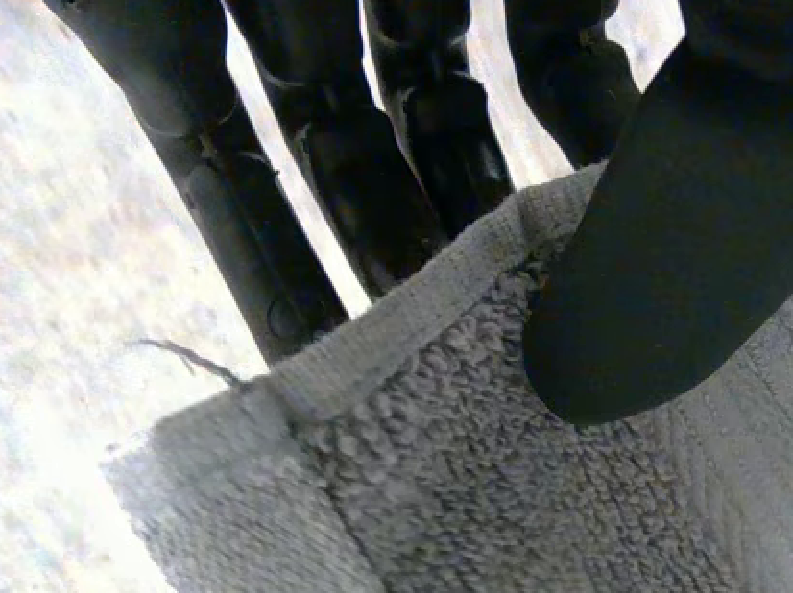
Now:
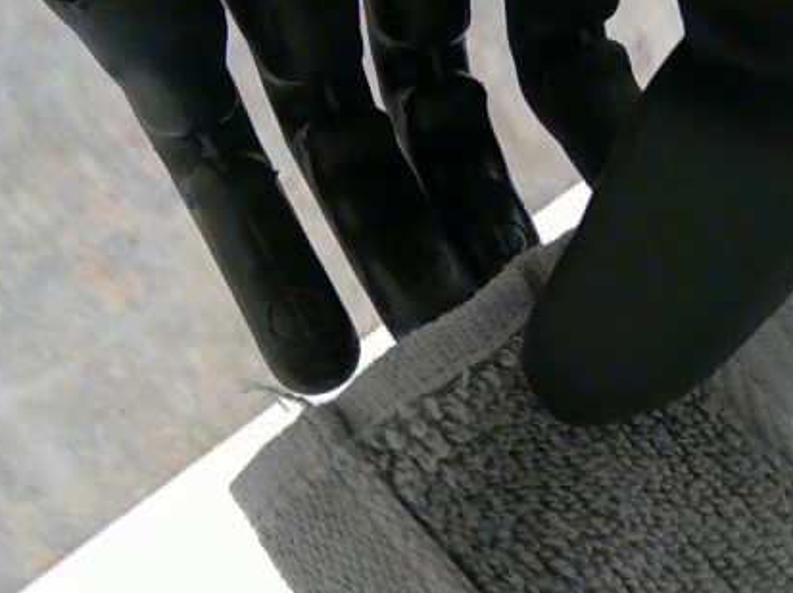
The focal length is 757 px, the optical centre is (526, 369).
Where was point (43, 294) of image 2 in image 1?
[123, 366]
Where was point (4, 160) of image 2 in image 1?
[93, 233]
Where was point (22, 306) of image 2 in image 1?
[102, 377]
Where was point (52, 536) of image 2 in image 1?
out of view
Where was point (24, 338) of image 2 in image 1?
[102, 409]
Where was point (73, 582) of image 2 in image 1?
out of view
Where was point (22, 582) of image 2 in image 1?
out of view
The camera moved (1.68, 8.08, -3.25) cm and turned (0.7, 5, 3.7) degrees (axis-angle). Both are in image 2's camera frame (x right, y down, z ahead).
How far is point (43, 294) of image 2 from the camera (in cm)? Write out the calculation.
Match in image 1: (123, 366)
Lens distortion: small
Corrected for the turn = (123, 366) rotated by (-0.7, -5, -3.7) degrees = (35, 405)
Parallax in y = 405 - 294 = 111 px
Pixels from centre = 405 - 369 = 36 px
Depth = (focal length * move down - pixels from centre * move ahead) / parallax = (757 * 8.08 - 36 * (-3.25)) / 111 = (6116.56 - (-117)) / 111 = 6233.56 / 111 = 56.2 cm
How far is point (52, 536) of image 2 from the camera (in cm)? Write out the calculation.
Match in image 1: out of view, so can't triangulate
Depth: about 58.5 cm
